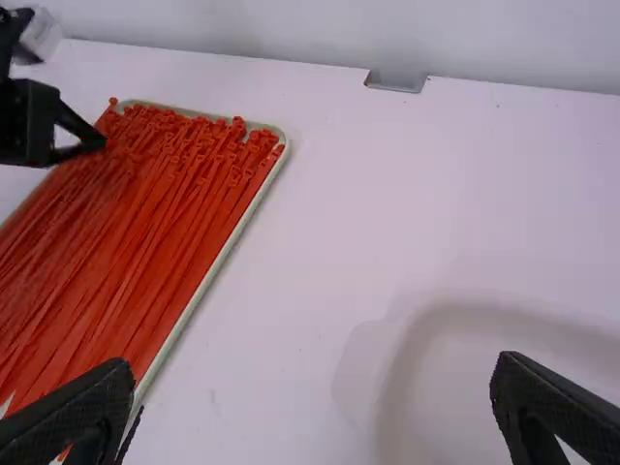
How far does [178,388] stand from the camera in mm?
283

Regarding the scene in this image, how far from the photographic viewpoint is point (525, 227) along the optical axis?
296 millimetres

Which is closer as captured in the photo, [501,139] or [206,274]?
[206,274]

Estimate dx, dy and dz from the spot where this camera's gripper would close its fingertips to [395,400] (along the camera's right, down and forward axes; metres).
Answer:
(0.055, 0.073, 0.155)

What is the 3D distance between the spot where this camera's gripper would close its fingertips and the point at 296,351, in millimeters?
193

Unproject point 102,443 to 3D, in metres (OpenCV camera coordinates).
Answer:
(-0.046, 0.045, 0.082)

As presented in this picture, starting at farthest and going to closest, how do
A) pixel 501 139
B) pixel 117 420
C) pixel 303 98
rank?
pixel 303 98 > pixel 501 139 > pixel 117 420

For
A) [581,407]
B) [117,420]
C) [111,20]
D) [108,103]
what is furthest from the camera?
[111,20]

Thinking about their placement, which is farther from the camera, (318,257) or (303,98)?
(303,98)

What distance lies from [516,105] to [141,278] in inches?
15.19

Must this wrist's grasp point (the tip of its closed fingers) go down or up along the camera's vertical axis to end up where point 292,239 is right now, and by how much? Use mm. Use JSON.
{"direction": "up", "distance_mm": 32}

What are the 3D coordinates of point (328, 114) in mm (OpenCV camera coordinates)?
(19, -131, 408)

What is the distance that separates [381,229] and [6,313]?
1.140 ft

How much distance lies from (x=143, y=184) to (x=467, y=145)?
1.046 ft

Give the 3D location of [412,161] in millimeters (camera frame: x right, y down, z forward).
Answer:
(94, -70, 353)

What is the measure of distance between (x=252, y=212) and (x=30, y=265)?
0.23m

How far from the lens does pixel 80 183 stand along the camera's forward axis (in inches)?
16.36

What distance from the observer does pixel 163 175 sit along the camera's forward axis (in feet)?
1.27

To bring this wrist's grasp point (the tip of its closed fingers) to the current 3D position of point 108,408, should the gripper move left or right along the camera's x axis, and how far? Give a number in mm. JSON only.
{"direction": "left", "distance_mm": 46}

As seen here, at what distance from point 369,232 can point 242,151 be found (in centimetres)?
16.2

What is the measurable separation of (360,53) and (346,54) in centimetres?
1.9

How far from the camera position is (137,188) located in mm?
388

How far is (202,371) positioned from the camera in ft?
0.94

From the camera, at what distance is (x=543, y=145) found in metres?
0.33

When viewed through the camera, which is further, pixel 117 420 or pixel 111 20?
pixel 111 20

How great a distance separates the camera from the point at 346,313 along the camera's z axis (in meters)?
0.29

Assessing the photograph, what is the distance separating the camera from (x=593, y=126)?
13.15 inches
